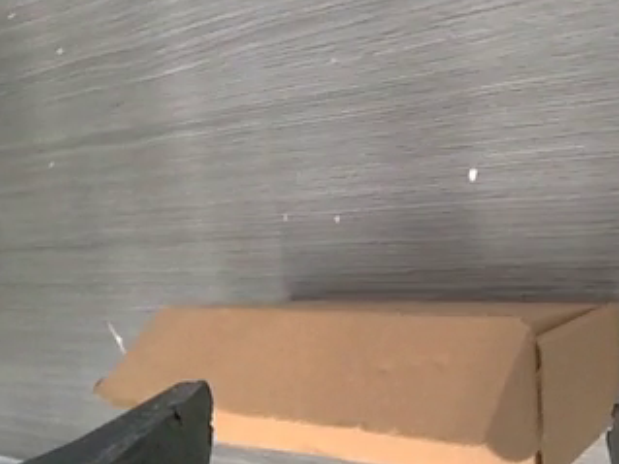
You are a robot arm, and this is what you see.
Roughly how long would you say the box at pixel column 482, row 393 is?
[1] 21 cm
[2] 40 cm
Answer: 1
Please tell me the depth of the box at pixel column 482, row 393 as seen from the camera.
[1] 12 cm
[2] 44 cm
[3] 7 cm
[4] 23 cm
Answer: 4
